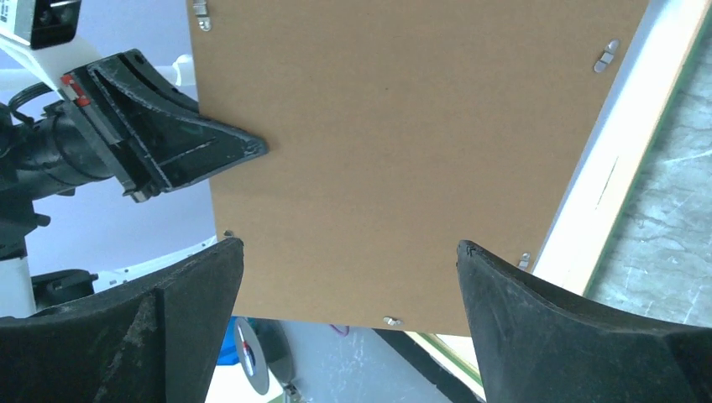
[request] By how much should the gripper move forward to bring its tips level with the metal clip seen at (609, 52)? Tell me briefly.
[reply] 16.3 centimetres.
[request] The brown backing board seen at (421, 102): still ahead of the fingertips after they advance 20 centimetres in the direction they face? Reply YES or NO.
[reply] NO
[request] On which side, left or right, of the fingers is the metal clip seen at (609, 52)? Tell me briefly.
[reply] right
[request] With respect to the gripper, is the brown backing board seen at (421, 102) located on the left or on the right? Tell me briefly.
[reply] From what I can see, right.
